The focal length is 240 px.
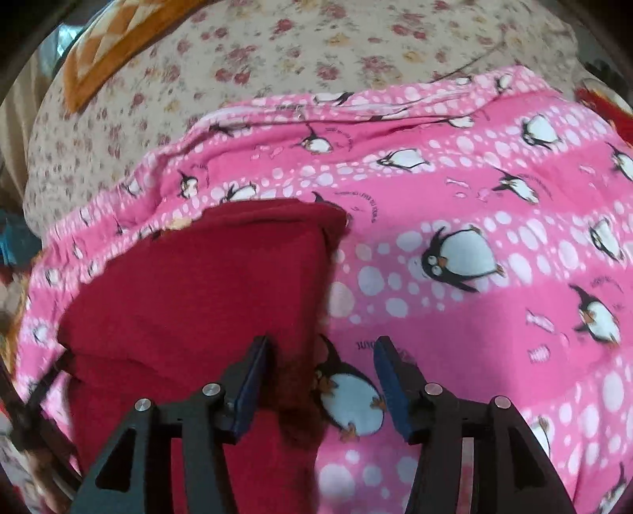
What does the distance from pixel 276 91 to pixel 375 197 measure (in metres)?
0.206

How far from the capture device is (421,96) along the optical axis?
0.692ft

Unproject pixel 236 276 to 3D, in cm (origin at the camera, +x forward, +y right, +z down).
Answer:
(14.9, -5.2, -0.3)

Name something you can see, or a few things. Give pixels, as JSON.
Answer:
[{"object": "sheet", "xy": [317, 48]}, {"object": "orange quilted cushion", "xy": [119, 44]}]

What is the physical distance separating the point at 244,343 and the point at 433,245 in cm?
13.4

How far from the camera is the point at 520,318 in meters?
0.104

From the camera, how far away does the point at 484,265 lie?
128 mm

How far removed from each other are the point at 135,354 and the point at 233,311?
0.326 ft

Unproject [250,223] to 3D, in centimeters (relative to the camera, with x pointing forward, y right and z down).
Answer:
(16.8, -4.9, -4.1)

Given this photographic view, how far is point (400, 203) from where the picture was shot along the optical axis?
0.183 m

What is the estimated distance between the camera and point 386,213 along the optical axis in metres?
0.181

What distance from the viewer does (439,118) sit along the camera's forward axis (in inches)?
8.70

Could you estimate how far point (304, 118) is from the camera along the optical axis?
0.239 meters

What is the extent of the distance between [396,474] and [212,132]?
0.369 meters

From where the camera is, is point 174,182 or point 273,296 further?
point 174,182

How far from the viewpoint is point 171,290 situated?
0.160 meters

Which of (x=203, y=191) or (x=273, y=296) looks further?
(x=203, y=191)

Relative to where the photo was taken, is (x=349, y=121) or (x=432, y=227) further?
(x=349, y=121)
